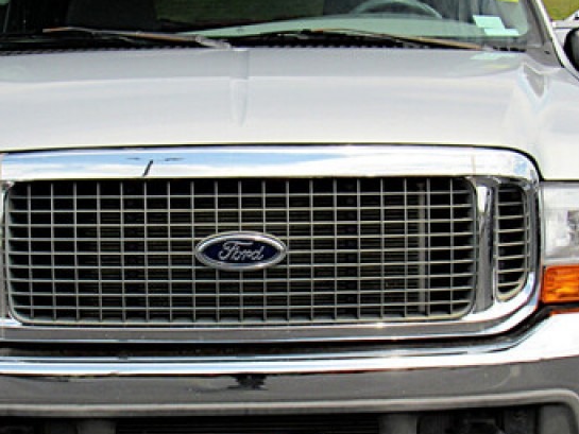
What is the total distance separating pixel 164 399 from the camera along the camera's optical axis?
3205 mm

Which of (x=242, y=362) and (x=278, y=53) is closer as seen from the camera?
(x=242, y=362)

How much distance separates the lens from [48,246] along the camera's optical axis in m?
3.34

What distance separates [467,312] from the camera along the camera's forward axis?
3.36 m

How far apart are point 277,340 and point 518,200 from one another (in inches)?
23.4

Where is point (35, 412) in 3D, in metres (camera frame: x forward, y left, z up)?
(3.21, 0.51, -0.40)

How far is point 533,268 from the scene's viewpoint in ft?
11.2

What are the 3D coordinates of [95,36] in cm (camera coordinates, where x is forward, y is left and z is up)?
(450, 55, 51)

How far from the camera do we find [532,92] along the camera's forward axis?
374 centimetres

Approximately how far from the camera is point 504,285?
3393mm

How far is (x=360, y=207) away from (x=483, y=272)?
0.30 metres

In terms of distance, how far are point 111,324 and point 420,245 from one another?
67 cm

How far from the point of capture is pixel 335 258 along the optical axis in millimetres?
3338

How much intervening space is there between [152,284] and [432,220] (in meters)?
0.60

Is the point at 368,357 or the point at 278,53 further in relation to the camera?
the point at 278,53

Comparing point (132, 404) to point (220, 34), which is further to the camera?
point (220, 34)

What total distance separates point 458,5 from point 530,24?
0.23 meters

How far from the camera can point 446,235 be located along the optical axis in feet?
11.0

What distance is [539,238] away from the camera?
341 centimetres

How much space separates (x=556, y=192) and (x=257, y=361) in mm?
745

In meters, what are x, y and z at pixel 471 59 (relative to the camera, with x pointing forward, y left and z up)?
(4.13, -0.47, 0.40)
